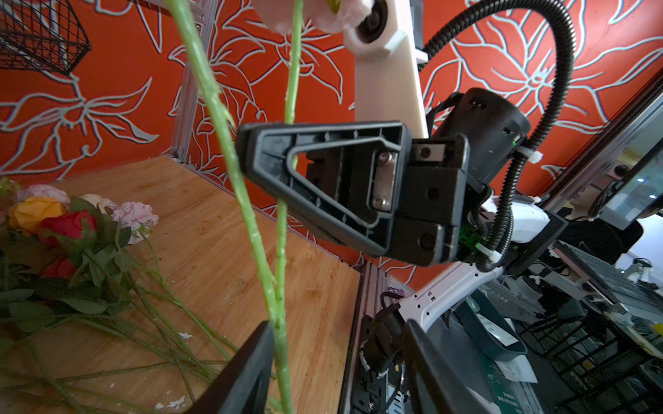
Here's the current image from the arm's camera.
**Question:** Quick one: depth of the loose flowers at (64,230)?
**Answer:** The distance between the lens and the loose flowers at (64,230) is 13 inches.

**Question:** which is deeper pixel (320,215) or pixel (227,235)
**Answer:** In terms of distance to the camera, between pixel (320,215) and pixel (227,235) the larger belongs to pixel (227,235).

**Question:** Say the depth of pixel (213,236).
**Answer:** Measured from the camera, pixel (213,236) is 23 inches away.

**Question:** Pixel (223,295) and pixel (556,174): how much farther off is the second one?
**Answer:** In this image, pixel (556,174) is behind pixel (223,295) by roughly 5 inches.

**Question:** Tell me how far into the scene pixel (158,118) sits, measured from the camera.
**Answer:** The depth of pixel (158,118) is 26 inches.

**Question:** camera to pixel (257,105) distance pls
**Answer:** The distance between the camera and pixel (257,105) comes out to 27 inches.

